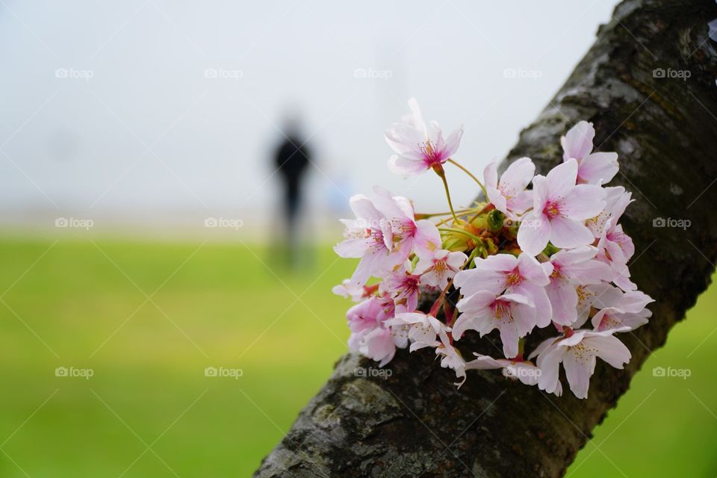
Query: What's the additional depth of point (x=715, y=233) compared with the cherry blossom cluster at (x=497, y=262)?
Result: about 8cm
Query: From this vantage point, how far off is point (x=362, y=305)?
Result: about 34cm
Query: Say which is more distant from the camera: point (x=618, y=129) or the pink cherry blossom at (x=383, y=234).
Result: point (x=618, y=129)
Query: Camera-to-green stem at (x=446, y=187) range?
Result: about 33cm
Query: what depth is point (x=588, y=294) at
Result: about 31cm
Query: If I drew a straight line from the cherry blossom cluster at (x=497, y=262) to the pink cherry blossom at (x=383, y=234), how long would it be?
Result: about 4cm
